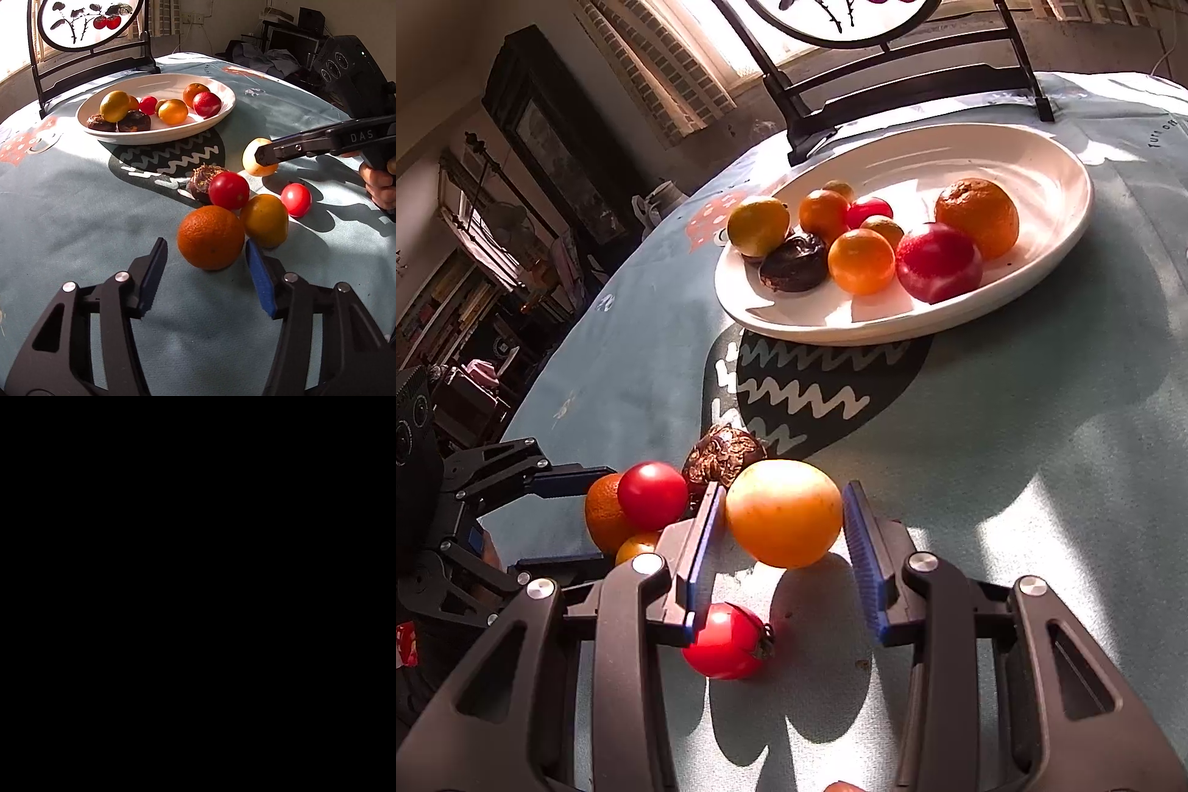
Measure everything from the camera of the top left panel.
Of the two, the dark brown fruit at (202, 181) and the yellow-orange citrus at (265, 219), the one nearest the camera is the yellow-orange citrus.
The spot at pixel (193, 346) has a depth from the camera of nine centimetres.
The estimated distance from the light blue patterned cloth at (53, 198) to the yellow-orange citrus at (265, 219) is twenty-one centimetres.
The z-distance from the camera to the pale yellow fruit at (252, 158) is sixteen centimetres.
